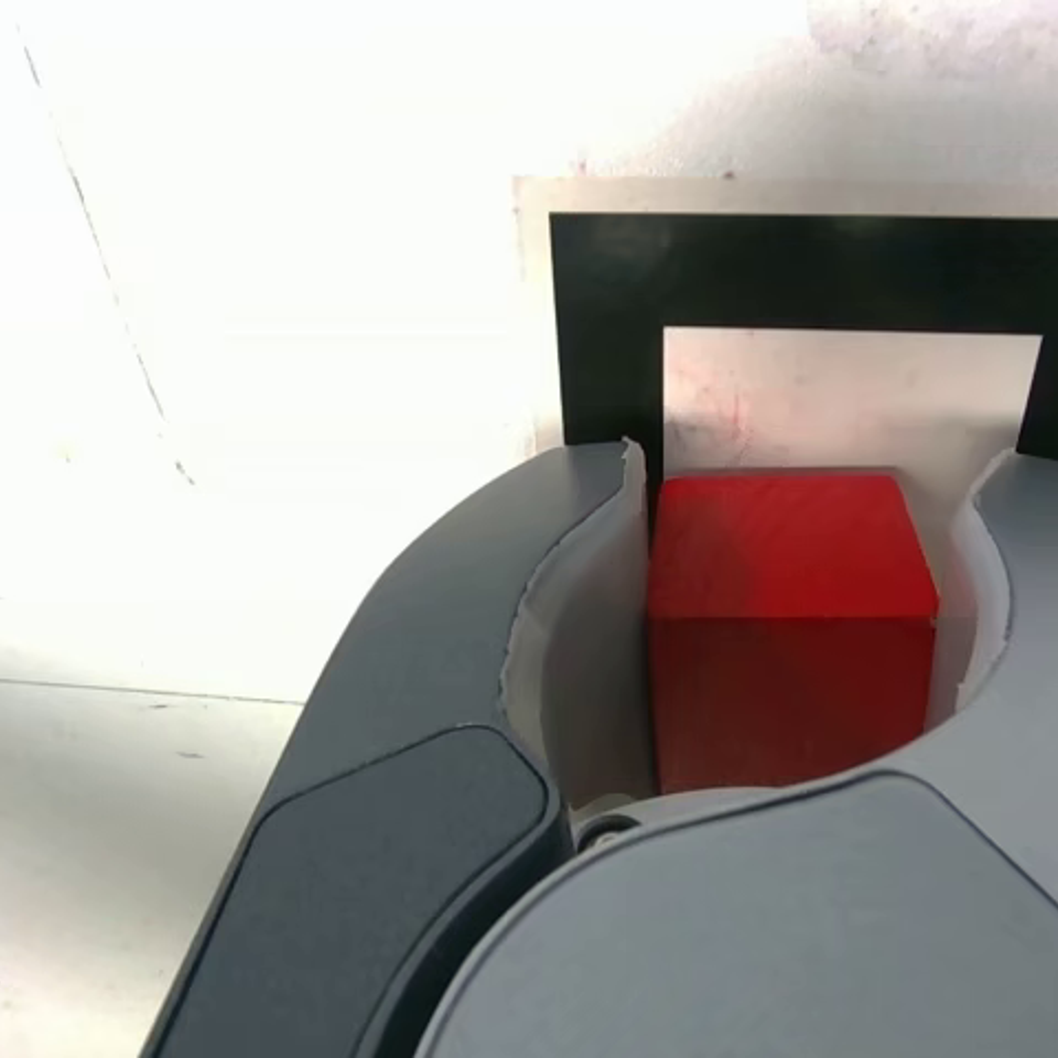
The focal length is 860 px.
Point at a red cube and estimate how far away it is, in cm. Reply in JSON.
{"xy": [792, 596], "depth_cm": 12.0}
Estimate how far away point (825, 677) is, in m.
0.121
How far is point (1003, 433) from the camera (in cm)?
14.7
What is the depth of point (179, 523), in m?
0.176
